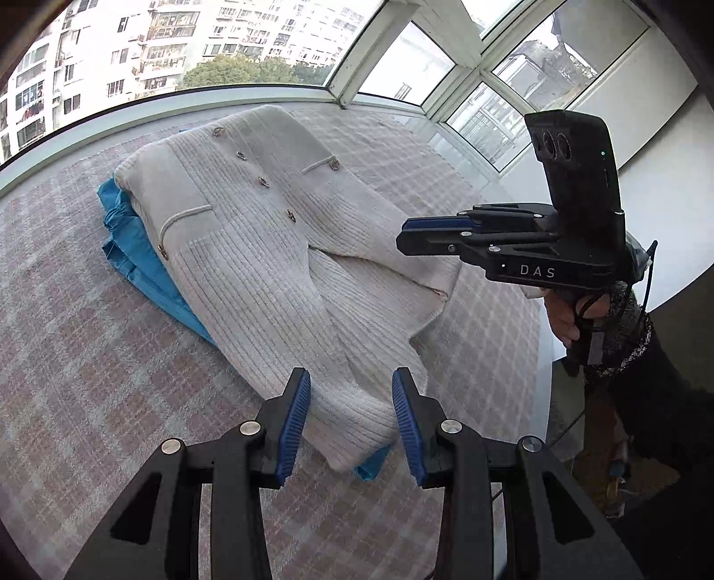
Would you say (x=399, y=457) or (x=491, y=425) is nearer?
(x=399, y=457)

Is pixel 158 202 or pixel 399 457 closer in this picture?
pixel 158 202

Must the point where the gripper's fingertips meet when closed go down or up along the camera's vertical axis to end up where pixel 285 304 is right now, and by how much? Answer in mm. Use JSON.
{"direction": "up", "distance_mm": 32}

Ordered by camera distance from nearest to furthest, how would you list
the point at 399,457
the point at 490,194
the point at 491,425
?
the point at 399,457 < the point at 491,425 < the point at 490,194

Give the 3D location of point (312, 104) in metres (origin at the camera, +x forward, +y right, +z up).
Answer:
(0.465, -0.084, 0.412)

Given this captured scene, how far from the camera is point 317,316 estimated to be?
16.3 cm

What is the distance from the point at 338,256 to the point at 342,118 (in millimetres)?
445

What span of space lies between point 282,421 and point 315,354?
72mm

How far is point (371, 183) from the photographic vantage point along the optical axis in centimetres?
38.9

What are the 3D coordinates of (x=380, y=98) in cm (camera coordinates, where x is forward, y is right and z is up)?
(68.7, 9.0, 63.3)

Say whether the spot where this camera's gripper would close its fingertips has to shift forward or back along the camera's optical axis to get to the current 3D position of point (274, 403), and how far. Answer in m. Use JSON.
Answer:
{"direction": "back", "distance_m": 0.038}

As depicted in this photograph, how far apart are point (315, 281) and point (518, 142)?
4.162ft

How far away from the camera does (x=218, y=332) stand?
0.145m

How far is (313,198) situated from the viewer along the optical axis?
0.220 metres

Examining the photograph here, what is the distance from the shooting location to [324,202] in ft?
0.729

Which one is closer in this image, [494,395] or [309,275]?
[309,275]

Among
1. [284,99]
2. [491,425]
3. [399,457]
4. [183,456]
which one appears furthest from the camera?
[284,99]

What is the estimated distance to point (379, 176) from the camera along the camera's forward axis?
1.367ft

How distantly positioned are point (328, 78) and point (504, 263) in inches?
23.97

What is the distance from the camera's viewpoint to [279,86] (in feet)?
1.324

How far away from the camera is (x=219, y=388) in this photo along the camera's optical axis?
0.534ft

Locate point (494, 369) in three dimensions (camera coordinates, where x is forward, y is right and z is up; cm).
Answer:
(32.2, 18.8, -9.2)

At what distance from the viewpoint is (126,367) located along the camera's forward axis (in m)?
0.134

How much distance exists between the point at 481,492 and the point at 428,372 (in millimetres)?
217

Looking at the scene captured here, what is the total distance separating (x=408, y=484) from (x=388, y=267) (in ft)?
0.605

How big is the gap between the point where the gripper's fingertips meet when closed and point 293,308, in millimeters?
54

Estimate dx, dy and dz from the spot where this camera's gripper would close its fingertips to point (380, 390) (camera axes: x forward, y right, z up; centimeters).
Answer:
(3.3, 1.8, -2.1)
